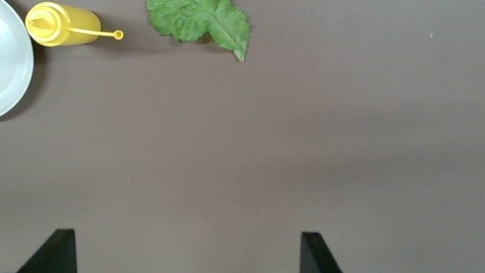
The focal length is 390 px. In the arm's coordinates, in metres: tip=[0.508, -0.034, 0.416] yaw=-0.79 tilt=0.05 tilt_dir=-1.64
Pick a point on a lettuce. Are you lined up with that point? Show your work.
Lettuce: at (188, 5)
Spot straight below the gripper: (197, 98)
Error right in the image: about -0.010 m
Error up in the image: about 0.135 m
Image right, in the arm's axes = (cos(yaw), sin(yaw)) = (cos(-0.79), sin(-0.79)) = (0.704, -0.710)
Image up, in the arm's axes = (-sin(yaw), cos(yaw)) = (0.710, 0.704)
Move = error right * image right + error up * image up = -0.010 * (0.704, -0.710) + 0.135 * (0.710, 0.704) = (0.089, 0.102) m
Goal = tip + move = (0.508, -0.034) + (0.089, 0.102) = (0.597, 0.068) m
Length of the move = sqrt(0.089^2 + 0.102^2) = 0.135 m
Lined up (within 0.02 m)? 0.135 >= 0.02, so no
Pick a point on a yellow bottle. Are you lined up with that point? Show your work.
Yellow bottle: at (54, 24)
Spot straight below the gripper: (197, 98)
Error right in the image: about -0.149 m
Error up in the image: about 0.105 m
Image right, in the arm's axes = (cos(yaw), sin(yaw)) = (cos(-0.79), sin(-0.79)) = (0.704, -0.710)
Image up, in the arm's axes = (-sin(yaw), cos(yaw)) = (0.710, 0.704)
Move = error right * image right + error up * image up = -0.149 * (0.704, -0.710) + 0.105 * (0.710, 0.704) = (-0.030, 0.180) m
Goal = tip + move = (0.508, -0.034) + (-0.030, 0.180) = (0.478, 0.146) m
Length of the move = sqrt((-0.030)^2 + 0.180^2) = 0.182 m
Lined up (within 0.02 m)? 0.182 >= 0.02, so no
